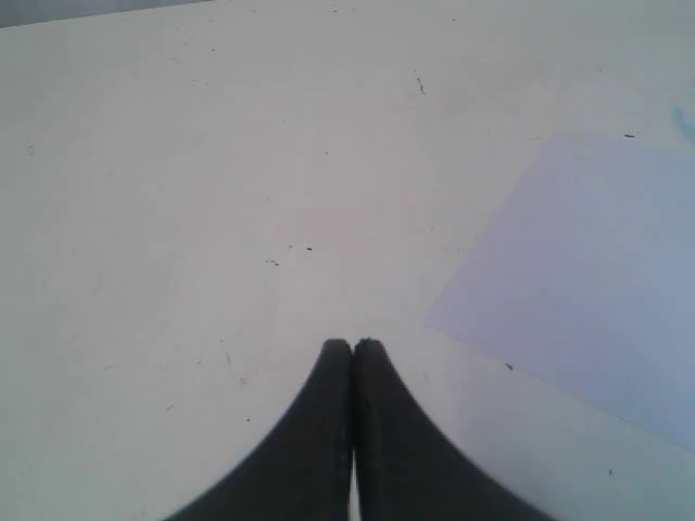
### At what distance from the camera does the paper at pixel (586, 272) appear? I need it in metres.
0.296 m

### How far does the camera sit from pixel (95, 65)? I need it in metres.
0.538 m

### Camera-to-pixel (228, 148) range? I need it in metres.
0.412 m

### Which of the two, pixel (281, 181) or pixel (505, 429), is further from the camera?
pixel (281, 181)

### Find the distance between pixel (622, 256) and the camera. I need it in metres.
0.302 m

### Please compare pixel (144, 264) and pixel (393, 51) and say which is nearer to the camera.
pixel (144, 264)

